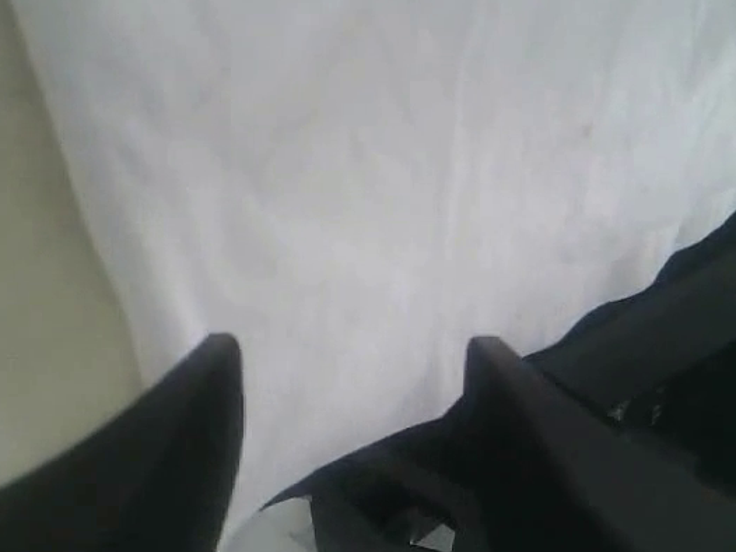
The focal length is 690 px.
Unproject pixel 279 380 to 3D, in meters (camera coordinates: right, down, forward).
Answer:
(-0.023, 0.027, 0.176)

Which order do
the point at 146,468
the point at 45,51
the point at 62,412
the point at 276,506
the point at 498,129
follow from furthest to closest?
1. the point at 276,506
2. the point at 498,129
3. the point at 62,412
4. the point at 45,51
5. the point at 146,468

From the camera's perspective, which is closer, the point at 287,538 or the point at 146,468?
the point at 146,468

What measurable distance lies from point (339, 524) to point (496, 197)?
224 mm

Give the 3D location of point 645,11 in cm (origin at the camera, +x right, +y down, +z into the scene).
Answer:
(8.2, -7.8, 20.4)

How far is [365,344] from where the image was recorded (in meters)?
0.193

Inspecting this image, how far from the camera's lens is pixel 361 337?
190 mm

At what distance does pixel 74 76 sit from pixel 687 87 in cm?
21.0

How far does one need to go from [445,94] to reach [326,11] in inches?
1.75

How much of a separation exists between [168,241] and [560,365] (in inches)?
15.10

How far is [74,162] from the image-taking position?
116 mm

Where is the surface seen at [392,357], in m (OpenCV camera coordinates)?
(0.007, 0.024, 0.204)

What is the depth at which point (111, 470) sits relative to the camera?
8.1 centimetres

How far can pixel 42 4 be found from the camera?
101mm

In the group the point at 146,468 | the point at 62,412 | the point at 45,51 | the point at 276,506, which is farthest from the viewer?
the point at 276,506

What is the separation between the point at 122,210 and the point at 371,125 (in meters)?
0.059

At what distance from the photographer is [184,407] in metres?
0.097

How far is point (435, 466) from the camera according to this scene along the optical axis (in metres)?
0.311

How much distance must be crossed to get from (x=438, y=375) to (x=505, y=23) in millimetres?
114

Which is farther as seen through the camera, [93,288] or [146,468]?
[93,288]

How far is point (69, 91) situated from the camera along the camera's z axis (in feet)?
0.359

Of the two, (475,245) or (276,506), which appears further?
(276,506)

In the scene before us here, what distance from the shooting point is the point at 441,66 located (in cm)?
16.1
